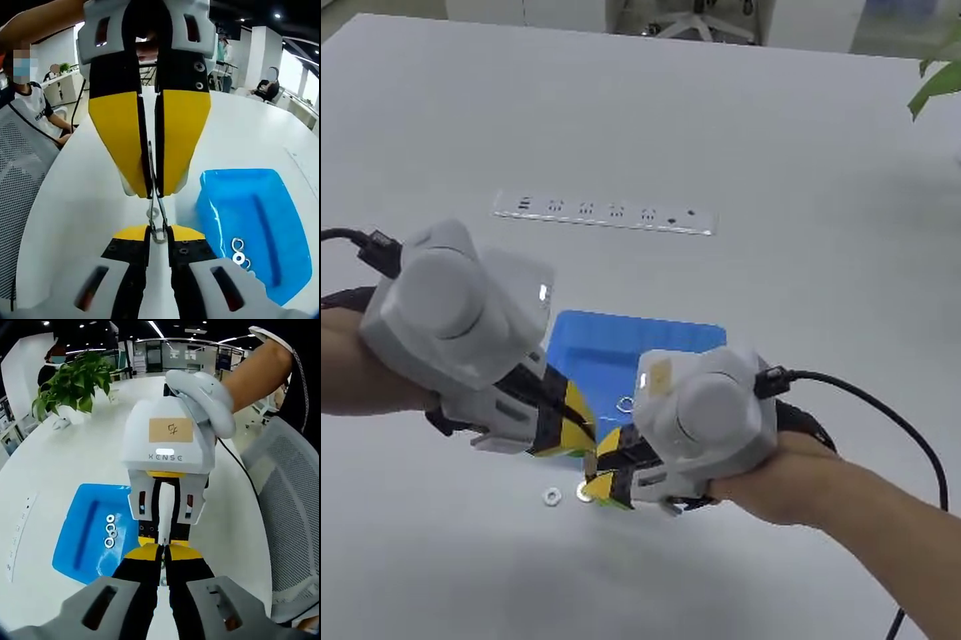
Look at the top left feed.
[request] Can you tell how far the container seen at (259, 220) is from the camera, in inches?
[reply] 6 inches.
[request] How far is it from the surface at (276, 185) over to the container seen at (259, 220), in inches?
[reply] 2 inches.
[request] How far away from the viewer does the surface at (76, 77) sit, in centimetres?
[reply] 240 centimetres.
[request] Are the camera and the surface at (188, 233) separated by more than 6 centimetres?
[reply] Yes.
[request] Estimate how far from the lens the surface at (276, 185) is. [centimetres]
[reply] 14 centimetres.
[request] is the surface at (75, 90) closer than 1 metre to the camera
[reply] No.
